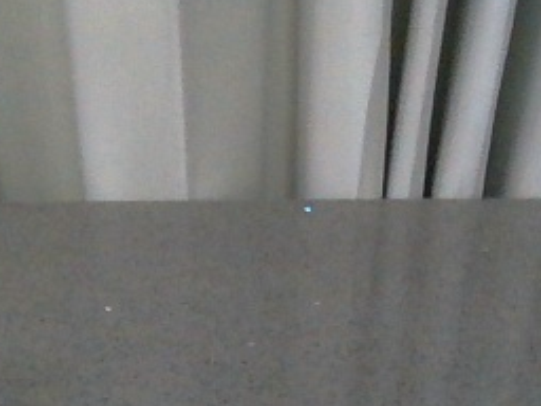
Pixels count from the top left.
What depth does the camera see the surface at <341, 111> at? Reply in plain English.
682 millimeters from the camera.
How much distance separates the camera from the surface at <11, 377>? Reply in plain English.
Roughly 485 millimeters from the viewpoint.
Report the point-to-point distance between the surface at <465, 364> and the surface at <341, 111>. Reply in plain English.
About 245 millimeters.
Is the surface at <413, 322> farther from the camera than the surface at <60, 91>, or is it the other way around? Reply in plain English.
The surface at <60, 91>.
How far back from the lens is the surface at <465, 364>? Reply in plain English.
I'd estimate 517 millimeters.
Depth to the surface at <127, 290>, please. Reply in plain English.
About 584 millimeters from the camera.
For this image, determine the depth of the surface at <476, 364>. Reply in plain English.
Its depth is about 517 millimeters.
